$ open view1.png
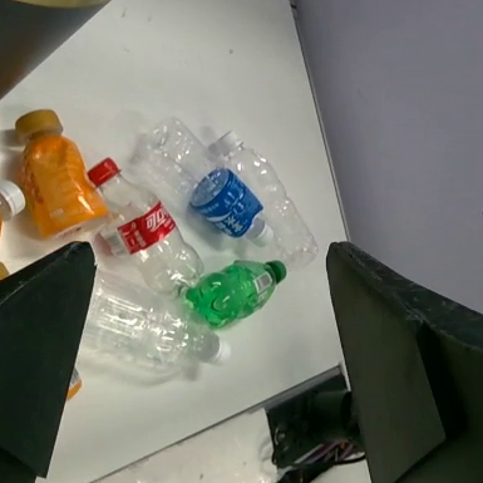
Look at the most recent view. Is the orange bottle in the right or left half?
left
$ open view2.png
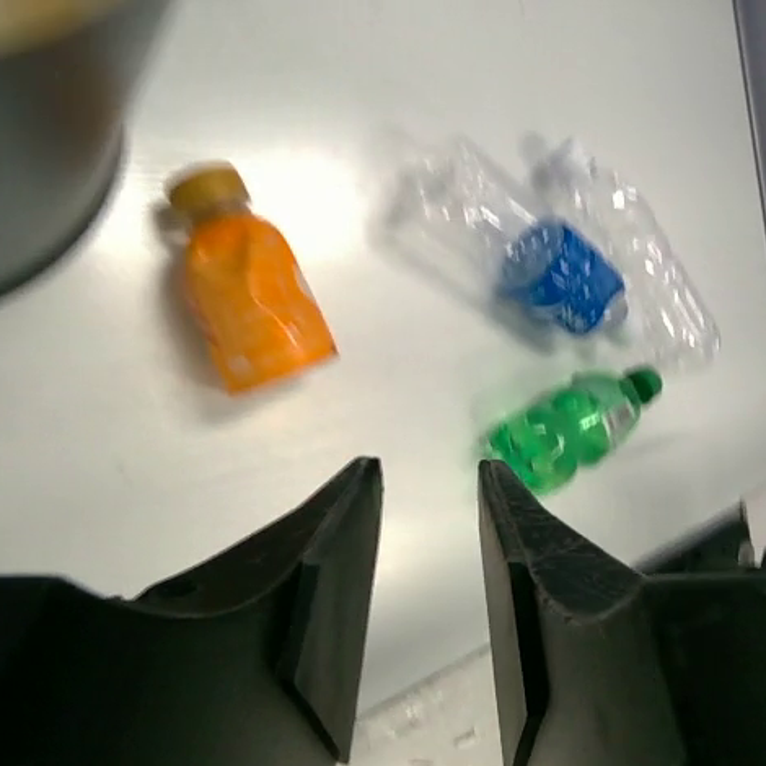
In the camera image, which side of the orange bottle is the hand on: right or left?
right
